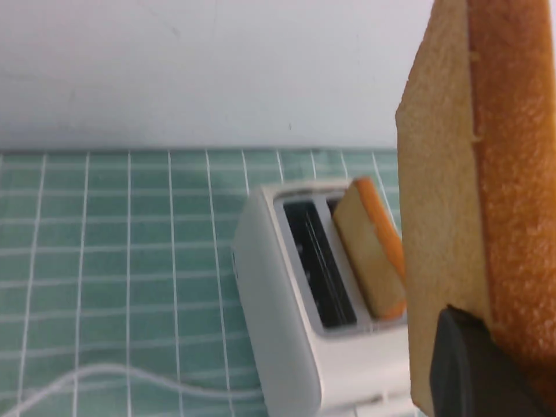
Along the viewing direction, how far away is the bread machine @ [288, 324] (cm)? 40.8 cm or so.
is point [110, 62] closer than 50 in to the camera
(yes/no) Yes.
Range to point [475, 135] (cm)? I'd say 10.1 cm.
